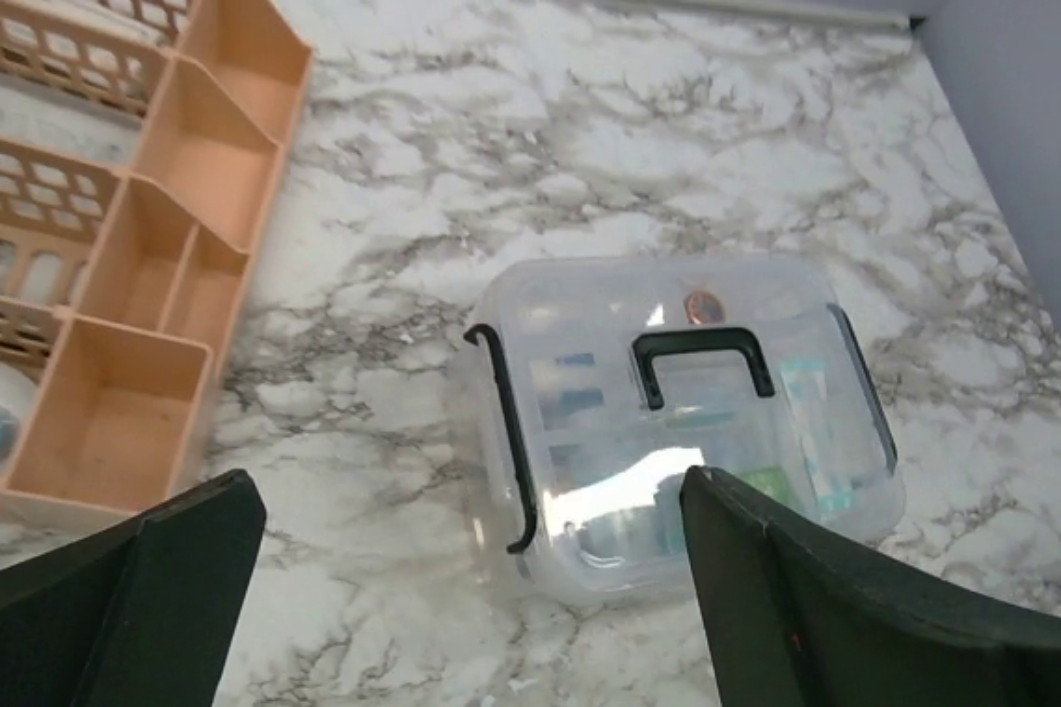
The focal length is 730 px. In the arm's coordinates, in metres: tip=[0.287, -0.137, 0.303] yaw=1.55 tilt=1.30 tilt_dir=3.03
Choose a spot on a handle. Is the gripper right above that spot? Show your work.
Handle: at (475, 332)
Spot straight below the gripper: (329, 625)
Gap right in the image ≈ 0.047 m
Gap up in the image ≈ 0.126 m
Image right, in the arm's axes = (cos(yaw), sin(yaw)) = (cos(1.55), sin(1.55)) = (0.021, 1.000)
Image up, in the arm's axes = (-sin(yaw), cos(yaw)) = (-1.000, 0.021)
Move = gap right × image right + gap up × image up = 0.047 × (0.021, 1.000) + 0.126 × (-1.000, 0.021) = (-0.125, 0.050) m
Target = tip + move = (0.287, -0.137) + (-0.125, 0.050) = (0.162, -0.087) m
Length of the move = √((-0.125)² + 0.050²) = 0.135 m
Lined up (within 0.02 m)? 0.135 ≥ 0.02, so no
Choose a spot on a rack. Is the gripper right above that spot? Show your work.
Rack: at (103, 281)
Spot straight below the gripper: (329, 625)
Gap right in the image ≈ -0.129 m
Gap up in the image ≈ 0.150 m
Image right, in the arm's axes = (cos(yaw), sin(yaw)) = (cos(1.55), sin(1.55)) = (0.021, 1.000)
Image up, in the arm's axes = (-sin(yaw), cos(yaw)) = (-1.000, 0.021)
Move = gap right × image right + gap up × image up = -0.129 × (0.021, 1.000) + 0.150 × (-1.000, 0.021) = (-0.153, -0.126) m
Target = tip + move = (0.287, -0.137) + (-0.153, -0.126) = (0.134, -0.263) m
Length of the move = √((-0.153)² + (-0.126)²) = 0.198 m
Lined up (within 0.02 m)? 0.198 ≥ 0.02, so no
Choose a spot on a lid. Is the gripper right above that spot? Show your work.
Lid: at (650, 369)
Spot straight below the gripper: (329, 625)
Gap right in the image ≈ 0.134 m
Gap up in the image ≈ 0.112 m
Image right, in the arm's axes = (cos(yaw), sin(yaw)) = (cos(1.55), sin(1.55)) = (0.021, 1.000)
Image up, in the arm's axes = (-sin(yaw), cos(yaw)) = (-1.000, 0.021)
Move = gap right × image right + gap up × image up = 0.134 × (0.021, 1.000) + 0.112 × (-1.000, 0.021) = (-0.109, 0.136) m
Target = tip + move = (0.287, -0.137) + (-0.109, 0.136) = (0.178, -0.001) m
Length of the move = √((-0.109)² + 0.136²) = 0.174 m
Lined up (within 0.02 m)? 0.174 ≥ 0.02, so no
